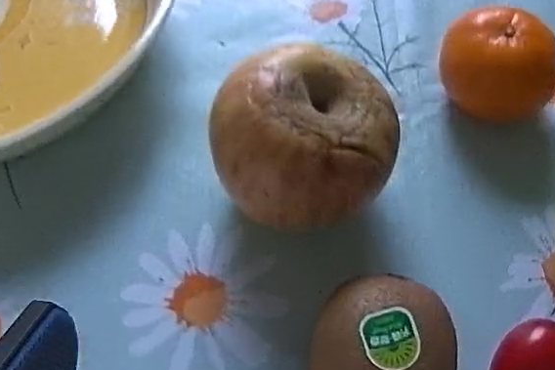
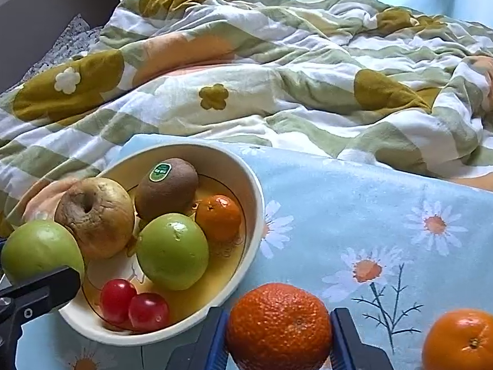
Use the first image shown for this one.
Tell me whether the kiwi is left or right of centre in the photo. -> Right.
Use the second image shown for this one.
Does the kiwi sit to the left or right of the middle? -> Left.
